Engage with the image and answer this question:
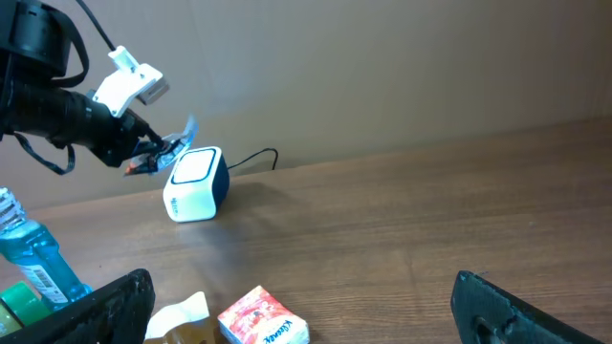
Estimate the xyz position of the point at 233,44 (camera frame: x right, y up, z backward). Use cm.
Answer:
(-12.4, 22.8, -55.5)

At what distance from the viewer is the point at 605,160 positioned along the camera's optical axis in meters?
0.441

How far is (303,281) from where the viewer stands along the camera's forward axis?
1.155ft

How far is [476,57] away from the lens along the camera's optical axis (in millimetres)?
537

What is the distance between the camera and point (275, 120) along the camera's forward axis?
0.611m

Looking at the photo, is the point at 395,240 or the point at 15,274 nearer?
the point at 395,240

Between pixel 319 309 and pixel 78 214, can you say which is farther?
pixel 78 214

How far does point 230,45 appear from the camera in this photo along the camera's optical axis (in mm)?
557

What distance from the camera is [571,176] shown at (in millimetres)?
423

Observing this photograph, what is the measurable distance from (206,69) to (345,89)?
0.863 ft

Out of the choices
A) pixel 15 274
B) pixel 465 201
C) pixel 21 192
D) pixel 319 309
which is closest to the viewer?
pixel 319 309

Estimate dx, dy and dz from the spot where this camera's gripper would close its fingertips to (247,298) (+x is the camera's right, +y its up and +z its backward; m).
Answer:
(-0.055, -0.090, -0.209)

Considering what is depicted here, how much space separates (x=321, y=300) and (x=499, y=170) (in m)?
0.347

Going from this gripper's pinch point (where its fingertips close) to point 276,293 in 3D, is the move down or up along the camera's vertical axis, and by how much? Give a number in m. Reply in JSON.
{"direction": "down", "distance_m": 0.101}

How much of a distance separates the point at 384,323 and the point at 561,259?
0.191 m

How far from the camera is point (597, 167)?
1.407ft

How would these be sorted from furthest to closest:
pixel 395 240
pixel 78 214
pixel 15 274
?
pixel 78 214, pixel 15 274, pixel 395 240

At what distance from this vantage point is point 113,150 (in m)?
0.371

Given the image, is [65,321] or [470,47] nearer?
[65,321]

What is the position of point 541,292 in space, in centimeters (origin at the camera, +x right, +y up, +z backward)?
(21.7, -11.0, -27.9)

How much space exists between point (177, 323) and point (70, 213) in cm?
52.8

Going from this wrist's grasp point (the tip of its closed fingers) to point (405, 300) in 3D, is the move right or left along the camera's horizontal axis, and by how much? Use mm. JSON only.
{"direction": "right", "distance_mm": 101}

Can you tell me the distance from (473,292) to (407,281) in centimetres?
26.0

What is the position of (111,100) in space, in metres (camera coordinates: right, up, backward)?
(-0.231, 0.085, -0.372)

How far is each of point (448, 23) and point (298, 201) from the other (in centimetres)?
39.0

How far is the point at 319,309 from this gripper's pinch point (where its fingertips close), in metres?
0.243

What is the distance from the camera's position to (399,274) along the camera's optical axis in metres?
0.332
